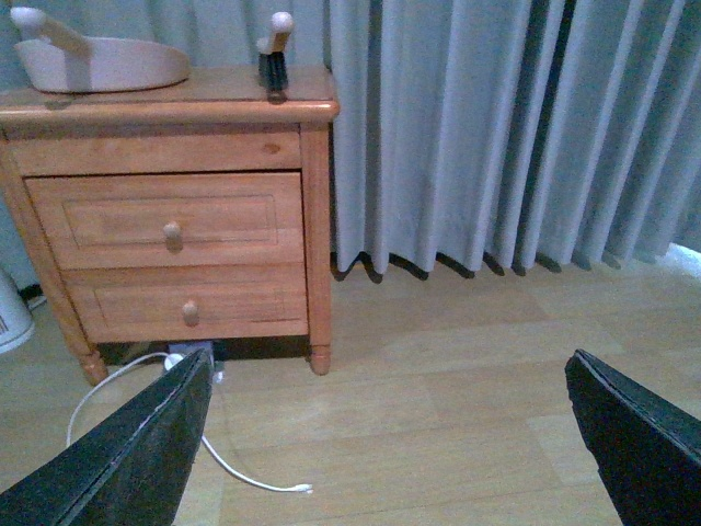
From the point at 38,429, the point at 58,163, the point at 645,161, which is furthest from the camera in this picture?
the point at 645,161

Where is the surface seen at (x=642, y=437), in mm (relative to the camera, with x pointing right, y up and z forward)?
(52, -30, 77)

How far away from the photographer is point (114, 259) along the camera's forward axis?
665mm

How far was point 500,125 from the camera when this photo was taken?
0.879 metres

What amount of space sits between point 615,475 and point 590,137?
994 millimetres

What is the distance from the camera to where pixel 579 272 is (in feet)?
3.857

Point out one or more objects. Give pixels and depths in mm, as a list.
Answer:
- dustpan (99, 60): 579 mm
- nightstand (175, 219): 645 mm

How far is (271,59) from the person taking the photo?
622 mm

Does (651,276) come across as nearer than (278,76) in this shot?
No

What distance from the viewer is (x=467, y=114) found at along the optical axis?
912mm

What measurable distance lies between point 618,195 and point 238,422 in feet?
3.137

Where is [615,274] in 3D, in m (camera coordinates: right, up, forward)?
(0.711, -0.018, 1.164)

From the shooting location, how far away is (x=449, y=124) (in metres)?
0.912

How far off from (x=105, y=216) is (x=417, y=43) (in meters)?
0.643

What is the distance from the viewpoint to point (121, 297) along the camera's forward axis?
27.67 inches

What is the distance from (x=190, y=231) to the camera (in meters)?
0.653

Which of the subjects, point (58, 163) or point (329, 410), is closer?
point (58, 163)

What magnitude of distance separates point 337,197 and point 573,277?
68.5cm
